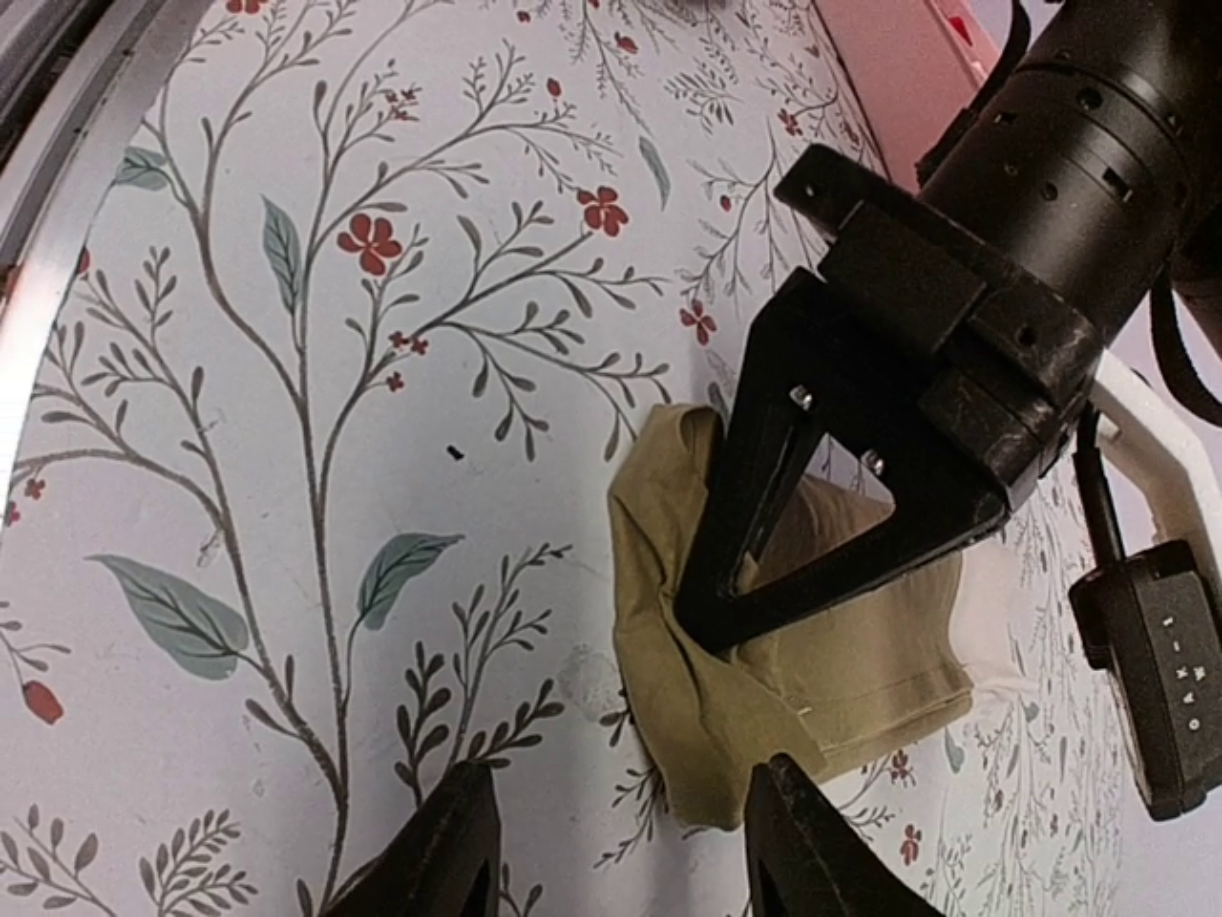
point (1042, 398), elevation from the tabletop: 10 cm
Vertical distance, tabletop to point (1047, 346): 11 cm
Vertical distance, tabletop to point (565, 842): 0 cm
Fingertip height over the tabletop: 4 cm
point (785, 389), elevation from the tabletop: 5 cm
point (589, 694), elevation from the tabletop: 0 cm
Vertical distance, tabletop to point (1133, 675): 11 cm
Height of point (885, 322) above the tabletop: 9 cm
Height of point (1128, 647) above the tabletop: 11 cm
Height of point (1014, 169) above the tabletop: 11 cm
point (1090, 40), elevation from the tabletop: 14 cm
